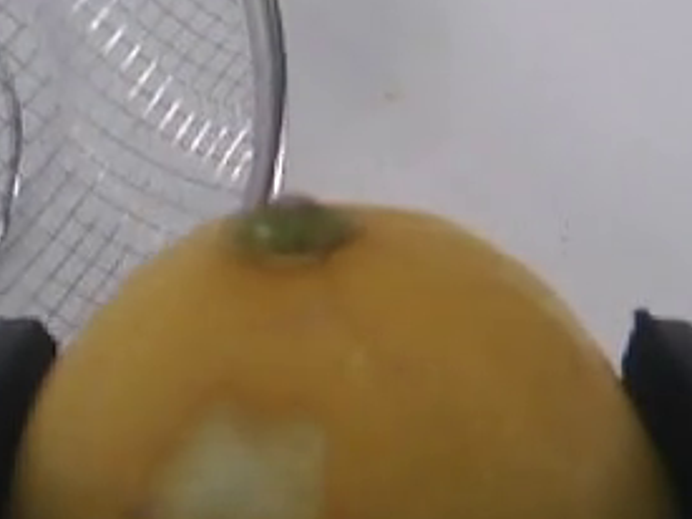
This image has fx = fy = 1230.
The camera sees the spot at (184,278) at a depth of 4.0 inches.
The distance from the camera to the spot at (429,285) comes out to 3.9 inches.
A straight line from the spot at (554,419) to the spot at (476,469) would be 0.3 inches long.
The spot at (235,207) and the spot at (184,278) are 8.0 inches apart.
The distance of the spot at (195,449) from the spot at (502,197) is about 10.2 inches.
